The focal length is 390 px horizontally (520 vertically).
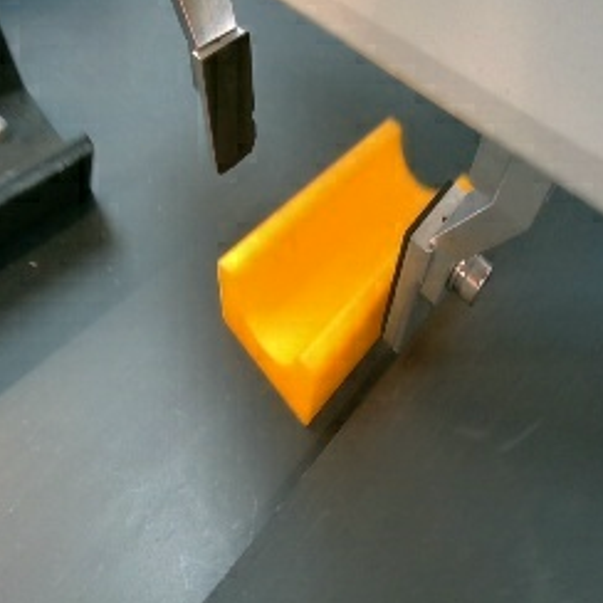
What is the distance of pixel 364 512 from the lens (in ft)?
0.33

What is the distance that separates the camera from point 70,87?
0.724 feet

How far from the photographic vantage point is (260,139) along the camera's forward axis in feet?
0.69

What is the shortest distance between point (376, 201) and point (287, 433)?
8.4cm

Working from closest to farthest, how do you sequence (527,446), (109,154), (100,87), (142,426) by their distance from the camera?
(527,446) → (142,426) → (109,154) → (100,87)

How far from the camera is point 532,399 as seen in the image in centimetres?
10.0

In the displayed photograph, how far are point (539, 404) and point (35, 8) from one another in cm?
33.7

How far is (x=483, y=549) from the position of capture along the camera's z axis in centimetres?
7.9

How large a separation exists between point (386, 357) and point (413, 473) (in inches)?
2.25

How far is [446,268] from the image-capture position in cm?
11.0

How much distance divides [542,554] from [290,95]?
0.695 ft

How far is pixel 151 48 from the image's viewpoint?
0.808 feet

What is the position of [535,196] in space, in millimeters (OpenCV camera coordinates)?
(51, -17, 85)

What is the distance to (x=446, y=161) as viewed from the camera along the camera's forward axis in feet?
0.70

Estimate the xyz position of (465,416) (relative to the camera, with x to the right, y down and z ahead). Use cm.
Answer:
(4.5, 2.4, 10.6)

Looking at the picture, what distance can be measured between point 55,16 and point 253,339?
246 mm

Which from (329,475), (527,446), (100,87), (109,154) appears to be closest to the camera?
(527,446)

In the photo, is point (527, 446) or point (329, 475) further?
point (329, 475)

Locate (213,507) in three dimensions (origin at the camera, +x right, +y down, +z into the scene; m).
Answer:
(-0.029, 0.051, 0.125)

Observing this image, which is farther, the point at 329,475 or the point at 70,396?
the point at 70,396

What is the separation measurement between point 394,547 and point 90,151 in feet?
0.48

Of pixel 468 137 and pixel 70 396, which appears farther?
pixel 468 137

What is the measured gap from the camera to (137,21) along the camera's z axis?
0.855 feet
